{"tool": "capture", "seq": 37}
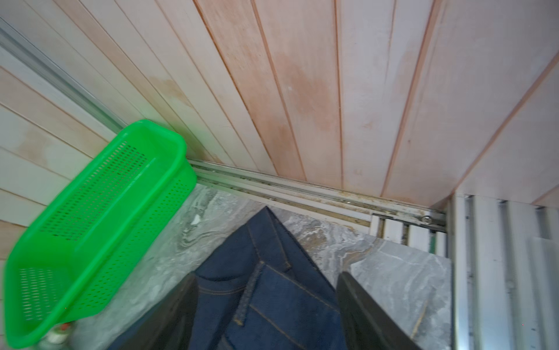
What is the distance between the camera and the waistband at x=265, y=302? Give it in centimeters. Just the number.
27.2
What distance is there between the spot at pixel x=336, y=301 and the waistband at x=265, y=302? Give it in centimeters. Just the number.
9.4
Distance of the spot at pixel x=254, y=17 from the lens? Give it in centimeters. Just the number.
17.9
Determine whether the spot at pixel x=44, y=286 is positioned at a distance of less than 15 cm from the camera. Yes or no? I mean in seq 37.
No
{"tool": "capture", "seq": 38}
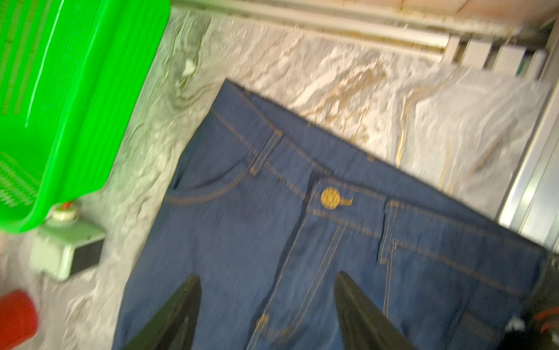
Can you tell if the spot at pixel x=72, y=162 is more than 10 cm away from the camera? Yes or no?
Yes
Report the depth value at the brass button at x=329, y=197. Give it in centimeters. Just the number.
23.2
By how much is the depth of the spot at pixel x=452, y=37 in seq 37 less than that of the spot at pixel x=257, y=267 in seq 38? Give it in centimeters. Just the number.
12.1
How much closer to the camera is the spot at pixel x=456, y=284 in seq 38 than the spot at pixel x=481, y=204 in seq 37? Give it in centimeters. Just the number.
3.4
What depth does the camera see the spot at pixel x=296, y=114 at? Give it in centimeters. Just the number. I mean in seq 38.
24.3
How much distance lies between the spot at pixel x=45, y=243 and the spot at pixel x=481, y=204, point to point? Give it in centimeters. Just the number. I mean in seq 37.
76.2
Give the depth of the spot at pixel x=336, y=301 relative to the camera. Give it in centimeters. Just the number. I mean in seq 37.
24.7
